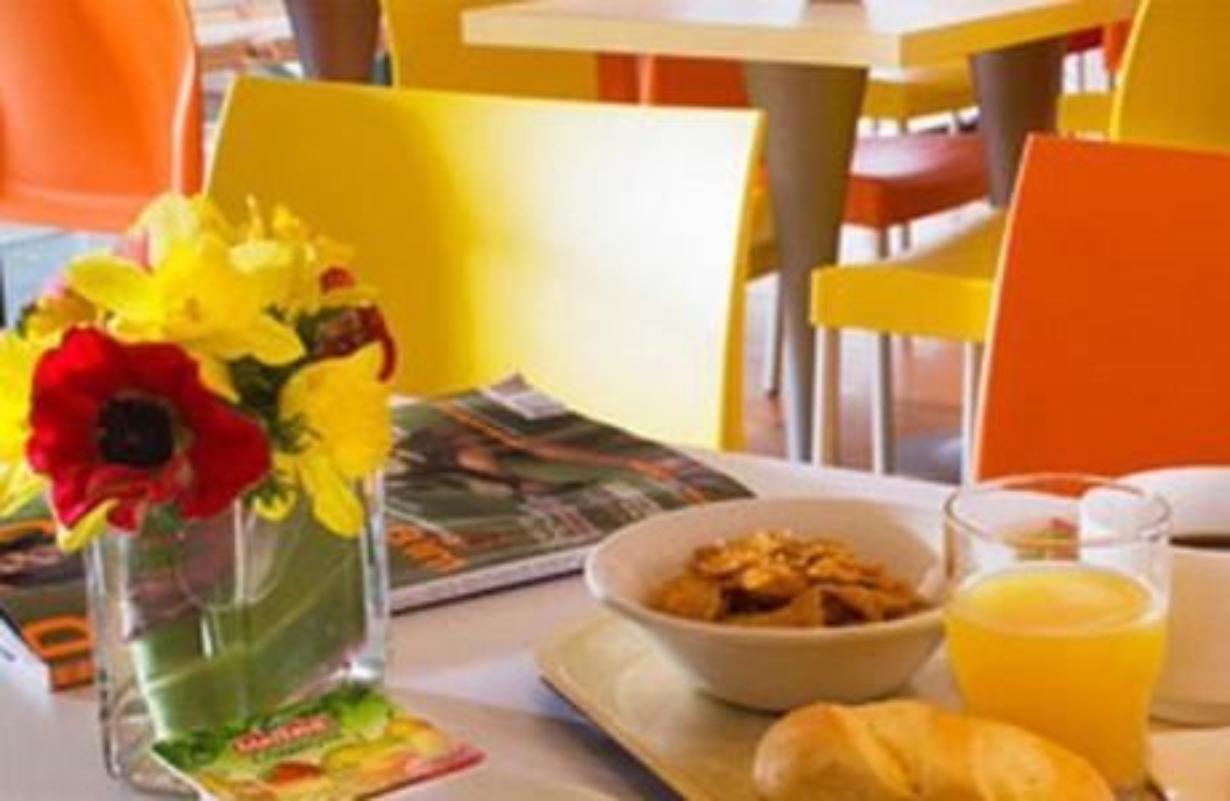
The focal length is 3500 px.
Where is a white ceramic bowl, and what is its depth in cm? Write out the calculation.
Location: (780, 647)
Edge pixels: (588, 583), (937, 615)
Size in the image = sqrt((937 - 588)**2 + (615 - 583)**2) = 350 px
Actual size ~ 14.6 cm
Depth = focal length * actual size / size in the image = 3500 * 14.6 / 350 = 146.0 cm
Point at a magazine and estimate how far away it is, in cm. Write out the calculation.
Location: (518, 489)
Edge pixels: (388, 511), (743, 487)
Size in the image = sqrt((743 - 388)**2 + (511 - 487)**2) = 356 px
Actual size ~ 17.5 cm
Depth = focal length * actual size / size in the image = 3500 * 17.5 / 356 = 172.1 cm
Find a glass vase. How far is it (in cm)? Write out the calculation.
Location: (228, 623)
Edge pixels: (100, 684), (382, 551)
Size in the image = sqrt((382 - 100)**2 + (684 - 551)**2) = 312 px
Actual size ~ 12.7 cm
Depth = focal length * actual size / size in the image = 3500 * 12.7 / 312 = 142.5 cm
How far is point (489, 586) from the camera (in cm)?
162.6
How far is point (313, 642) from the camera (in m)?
1.45
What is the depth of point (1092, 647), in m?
1.39
